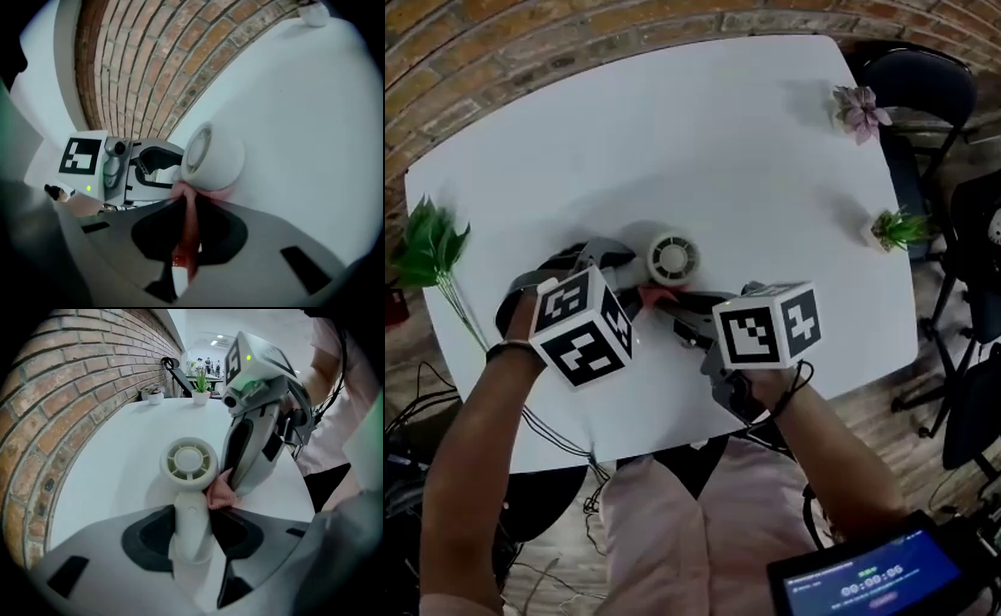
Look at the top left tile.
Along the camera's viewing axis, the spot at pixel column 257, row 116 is 9.1 centimetres out.
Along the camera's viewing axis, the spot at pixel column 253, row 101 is 10.3 centimetres out.
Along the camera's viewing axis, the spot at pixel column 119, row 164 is 10.3 centimetres out.
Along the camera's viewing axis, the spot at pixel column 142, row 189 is 10.7 centimetres out.
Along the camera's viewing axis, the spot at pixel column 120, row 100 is 36.5 centimetres out.
